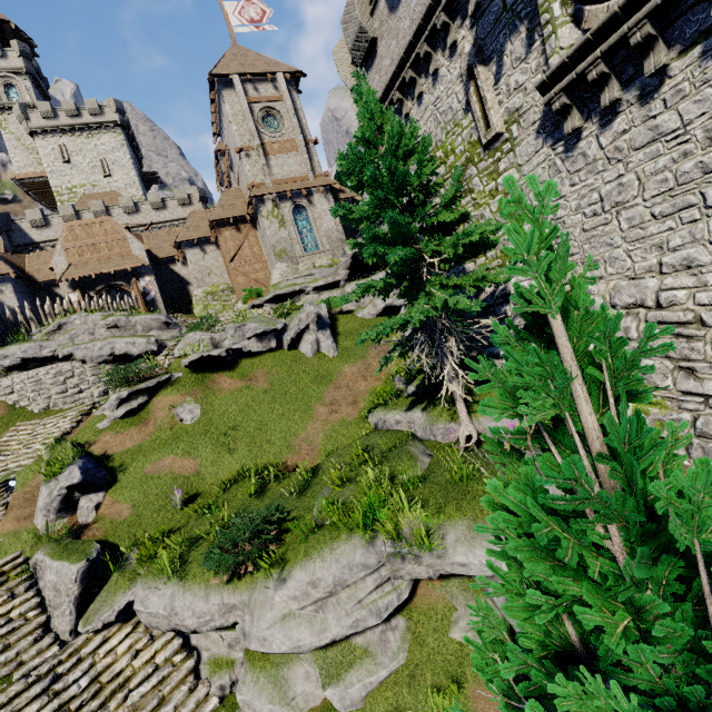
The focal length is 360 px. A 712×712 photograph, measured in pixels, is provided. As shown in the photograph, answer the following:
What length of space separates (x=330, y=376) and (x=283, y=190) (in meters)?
16.9

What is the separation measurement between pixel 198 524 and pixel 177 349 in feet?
31.2

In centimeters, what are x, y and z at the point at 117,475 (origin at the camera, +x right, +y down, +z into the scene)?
(-891, 446, 1329)

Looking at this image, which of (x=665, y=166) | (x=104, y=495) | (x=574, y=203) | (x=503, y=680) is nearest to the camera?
(x=503, y=680)

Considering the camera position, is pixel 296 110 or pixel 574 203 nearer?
pixel 574 203

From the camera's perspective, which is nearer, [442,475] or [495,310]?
[442,475]

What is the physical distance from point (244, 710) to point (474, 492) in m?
6.61

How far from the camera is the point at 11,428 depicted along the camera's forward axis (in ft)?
58.1

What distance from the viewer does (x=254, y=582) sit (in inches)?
309

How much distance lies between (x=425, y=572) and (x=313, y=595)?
2216 mm

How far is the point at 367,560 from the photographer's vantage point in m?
6.87

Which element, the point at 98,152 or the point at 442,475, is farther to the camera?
the point at 98,152

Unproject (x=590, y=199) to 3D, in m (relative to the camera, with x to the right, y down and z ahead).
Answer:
(5.62, -3.75, 8.54)

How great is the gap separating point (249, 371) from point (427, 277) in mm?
11273

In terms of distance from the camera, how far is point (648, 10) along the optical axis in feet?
20.5

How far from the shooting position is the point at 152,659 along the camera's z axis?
28.6ft

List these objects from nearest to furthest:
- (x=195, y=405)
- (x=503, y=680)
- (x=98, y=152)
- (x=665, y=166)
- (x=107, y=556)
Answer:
(x=503, y=680)
(x=665, y=166)
(x=107, y=556)
(x=195, y=405)
(x=98, y=152)

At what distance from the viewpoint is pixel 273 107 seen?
89.6 ft

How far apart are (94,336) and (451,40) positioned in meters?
22.5

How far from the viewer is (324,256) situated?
91.9 feet

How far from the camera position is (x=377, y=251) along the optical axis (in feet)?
27.7

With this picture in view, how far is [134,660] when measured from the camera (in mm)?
8695

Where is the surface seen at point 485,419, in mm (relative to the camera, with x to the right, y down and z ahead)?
(3680, 1817, 10109)
